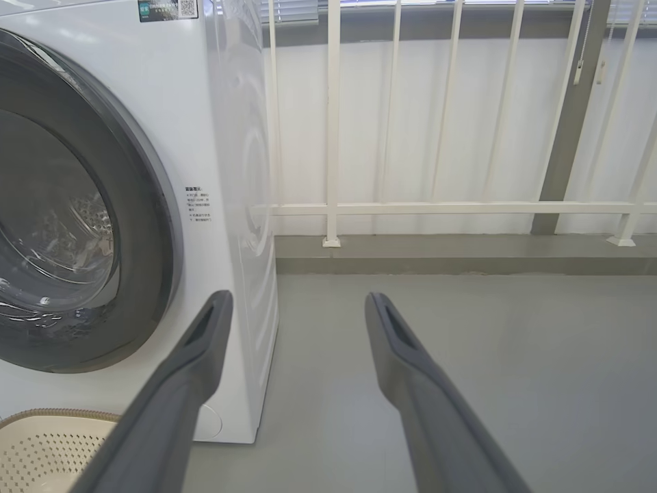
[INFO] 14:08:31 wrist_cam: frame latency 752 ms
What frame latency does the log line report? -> The log line reports a frame latency of 752 ms.
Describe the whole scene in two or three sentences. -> A front-loading washing machine stands on the left of a smooth floor, with part of a perforated basket in front of it. Behind the open floor, a metal railing runs along a low ledge in front of pale panels and partly visible blinds. Two gripper fingers reach in from the bottom of the view.
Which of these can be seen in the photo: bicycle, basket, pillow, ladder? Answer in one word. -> Basket
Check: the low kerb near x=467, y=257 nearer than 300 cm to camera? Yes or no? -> yes
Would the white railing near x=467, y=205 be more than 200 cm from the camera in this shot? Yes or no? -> no
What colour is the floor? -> Grey
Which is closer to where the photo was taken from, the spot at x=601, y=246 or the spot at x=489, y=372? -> the spot at x=489, y=372
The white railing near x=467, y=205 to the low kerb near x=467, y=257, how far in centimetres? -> about 18.2 cm
